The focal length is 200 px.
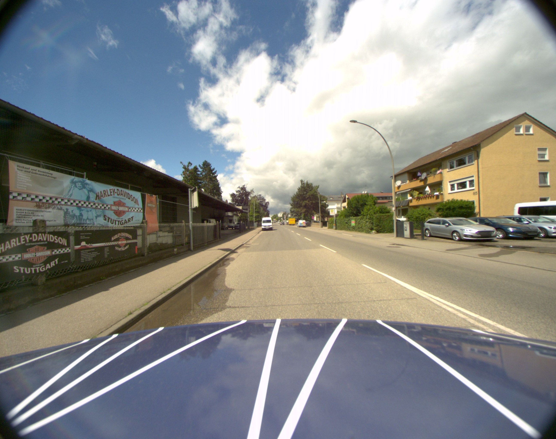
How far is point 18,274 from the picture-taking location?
339 cm

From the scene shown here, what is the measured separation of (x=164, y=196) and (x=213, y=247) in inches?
281

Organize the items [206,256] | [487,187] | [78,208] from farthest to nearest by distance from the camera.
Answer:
[487,187]
[206,256]
[78,208]

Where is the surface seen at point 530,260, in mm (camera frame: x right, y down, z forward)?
(9378, 1470, 7290)

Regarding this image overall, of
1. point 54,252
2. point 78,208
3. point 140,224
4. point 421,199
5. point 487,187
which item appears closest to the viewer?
point 54,252

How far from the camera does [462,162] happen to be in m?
25.1

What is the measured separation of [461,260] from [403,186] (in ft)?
95.3

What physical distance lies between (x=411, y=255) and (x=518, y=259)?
3.55 m

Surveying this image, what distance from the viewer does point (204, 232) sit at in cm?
1279

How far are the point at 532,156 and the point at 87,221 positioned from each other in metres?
36.8

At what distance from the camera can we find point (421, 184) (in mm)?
28511

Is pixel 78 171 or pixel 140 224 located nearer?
pixel 140 224

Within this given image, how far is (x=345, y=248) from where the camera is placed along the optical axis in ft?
37.4

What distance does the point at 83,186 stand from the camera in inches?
225

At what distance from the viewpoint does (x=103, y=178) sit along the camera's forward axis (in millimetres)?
11178

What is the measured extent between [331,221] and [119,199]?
1235 inches

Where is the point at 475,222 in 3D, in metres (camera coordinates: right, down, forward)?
(12.86, 0.07, 12.79)

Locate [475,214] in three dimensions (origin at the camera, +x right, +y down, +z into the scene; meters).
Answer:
(21.56, -0.80, 21.45)

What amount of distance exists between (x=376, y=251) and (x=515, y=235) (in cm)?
940

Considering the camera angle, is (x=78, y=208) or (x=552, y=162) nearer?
(x=78, y=208)

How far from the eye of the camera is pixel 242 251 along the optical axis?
38.8 feet

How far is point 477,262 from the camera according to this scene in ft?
24.9

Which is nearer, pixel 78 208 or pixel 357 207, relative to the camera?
pixel 78 208
